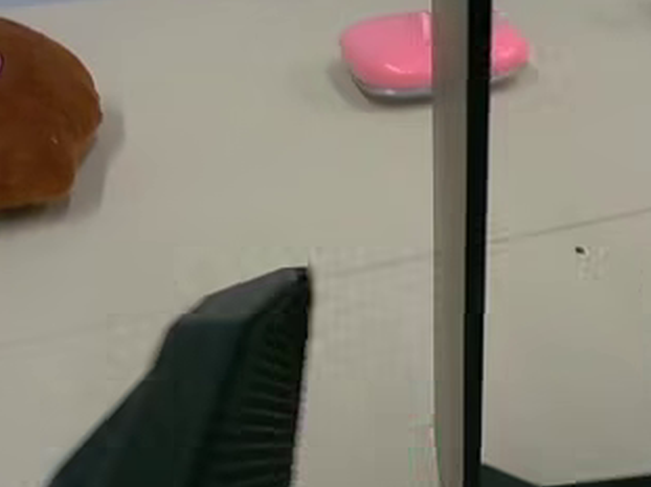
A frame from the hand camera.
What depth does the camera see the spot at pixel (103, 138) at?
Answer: 14.5 in
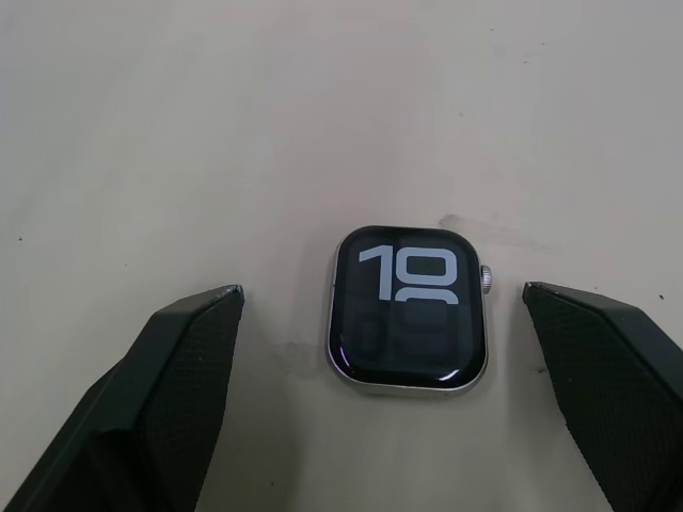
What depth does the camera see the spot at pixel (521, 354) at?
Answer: 3.8 in
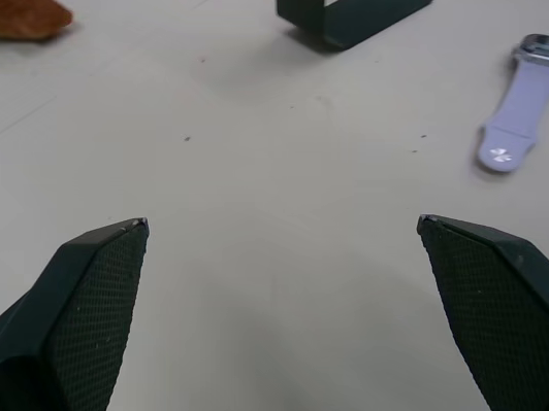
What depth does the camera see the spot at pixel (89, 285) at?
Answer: 2.6 in
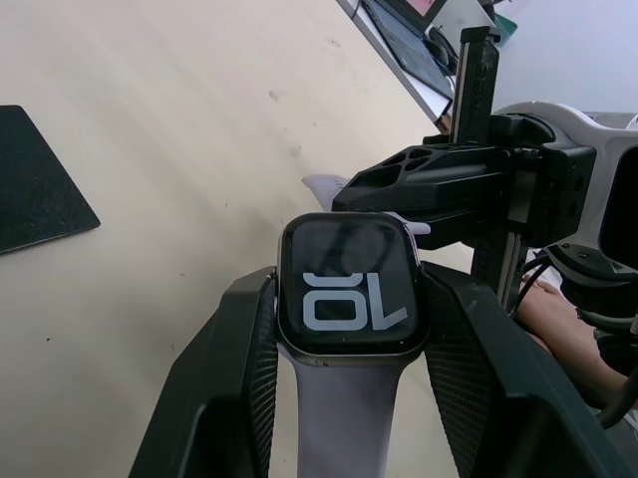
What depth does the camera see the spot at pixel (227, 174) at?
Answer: 8.5 in
